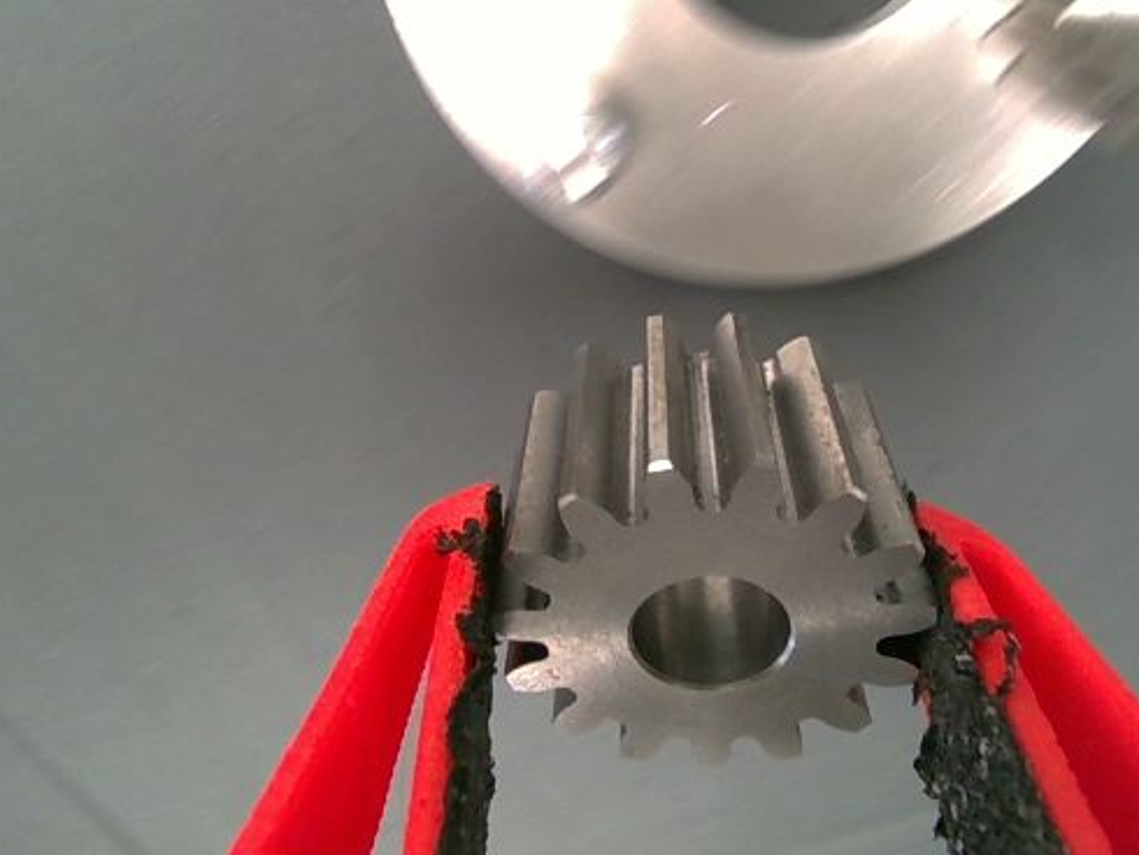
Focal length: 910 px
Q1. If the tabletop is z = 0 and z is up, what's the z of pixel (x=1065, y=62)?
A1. Its height is 21mm.

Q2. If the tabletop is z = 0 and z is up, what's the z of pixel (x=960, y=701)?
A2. Its height is 111mm.

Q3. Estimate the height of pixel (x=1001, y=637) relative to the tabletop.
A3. It's 110mm up.

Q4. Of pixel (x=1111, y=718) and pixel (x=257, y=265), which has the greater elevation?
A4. Pixel (x=1111, y=718) is higher.

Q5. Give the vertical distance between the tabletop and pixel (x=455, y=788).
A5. It's 119mm up.

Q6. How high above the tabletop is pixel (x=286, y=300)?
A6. Its height is 0mm.

